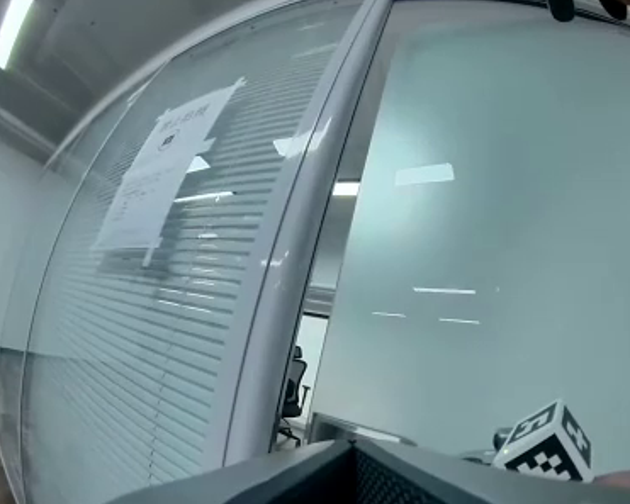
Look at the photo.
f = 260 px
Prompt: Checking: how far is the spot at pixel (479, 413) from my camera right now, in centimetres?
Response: About 26.6 centimetres.

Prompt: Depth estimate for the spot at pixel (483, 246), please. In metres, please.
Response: About 0.370 metres.

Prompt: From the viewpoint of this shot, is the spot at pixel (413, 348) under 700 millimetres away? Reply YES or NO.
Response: YES.

